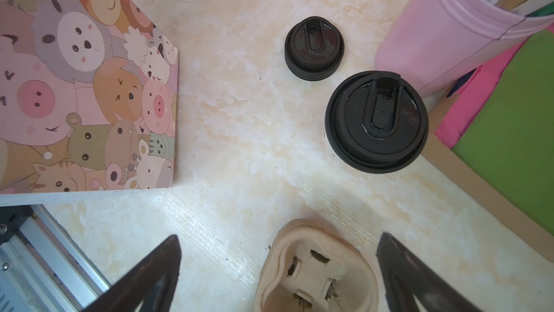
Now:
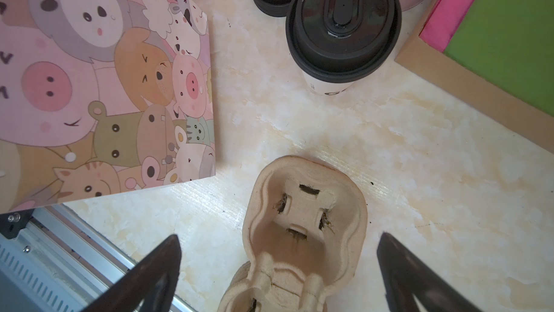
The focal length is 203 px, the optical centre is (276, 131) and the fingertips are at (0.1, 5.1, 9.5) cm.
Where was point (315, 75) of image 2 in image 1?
[347, 161]
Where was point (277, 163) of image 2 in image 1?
[298, 232]
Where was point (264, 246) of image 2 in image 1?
out of view
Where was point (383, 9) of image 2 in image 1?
[416, 123]
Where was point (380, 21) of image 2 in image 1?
[412, 134]
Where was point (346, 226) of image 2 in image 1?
[356, 307]
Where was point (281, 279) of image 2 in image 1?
out of view
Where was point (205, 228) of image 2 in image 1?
[205, 274]
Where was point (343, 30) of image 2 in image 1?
[380, 133]
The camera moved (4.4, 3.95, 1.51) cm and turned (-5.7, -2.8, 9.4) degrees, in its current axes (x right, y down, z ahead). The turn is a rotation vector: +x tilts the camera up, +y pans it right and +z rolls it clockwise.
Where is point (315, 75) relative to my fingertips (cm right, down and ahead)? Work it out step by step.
In image 1: (347, 161)
Lens distortion: small, but non-square pixels can throw off triangulation
Estimated depth ~ 16.6 cm
Right of the camera ~ 3.1 cm
Down from the camera ~ -4.3 cm
Offset = (right, down, depth) - fingertips = (3.1, -4.3, 16.6) - (0.1, 5.1, 9.5) = (3.0, -9.4, 7.1) cm
Would closing now pinch that exact spot? no
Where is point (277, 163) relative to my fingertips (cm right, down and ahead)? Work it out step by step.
In image 1: (298, 232)
Lens distortion: small
Corrected for the turn = (298, 232) rotated by (5.7, 2.8, -9.4) degrees = (321, 203)
Disparity in x = 321 - 277 = 44 px
Pixels from centre = 321 - 276 = 45 px
Depth = (focal length * move right - pixels from centre * move ahead) / disparity = (203 * 4.4 - 45 * 1.51) / 44 = (893.2 - 67.95) / 44 = 825.25 / 44 = 18.8 cm
Right of the camera ~ 0.1 cm
Down from the camera ~ 2.8 cm
Offset = (right, down, depth) - fingertips = (0.1, 2.8, 18.8) - (0.1, 5.1, 9.5) = (0.0, -2.3, 9.3) cm
Would closing now pinch that exact spot? no
